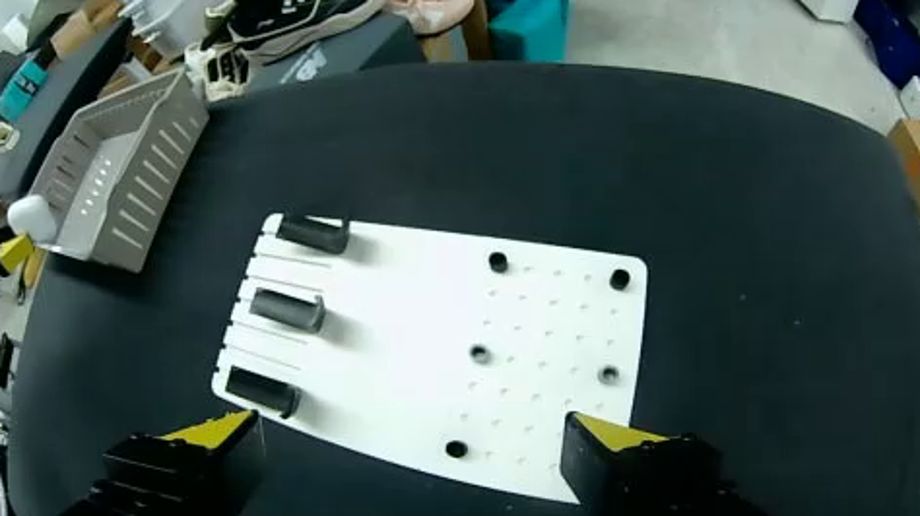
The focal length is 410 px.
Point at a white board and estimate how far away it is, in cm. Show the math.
Location: (445, 344)
Endpoints: (412, 469), (446, 232)
Span in the image = sqrt((446 - 412)^2 + (469 - 232)^2) = 239 px
Real span ≈ 16.0 cm
Depth = focal length * real span / span in the image = 410 * 16.0 / 239 = 27.4 cm
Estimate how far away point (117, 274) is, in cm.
39.5
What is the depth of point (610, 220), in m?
0.264
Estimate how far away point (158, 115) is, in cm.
36.2
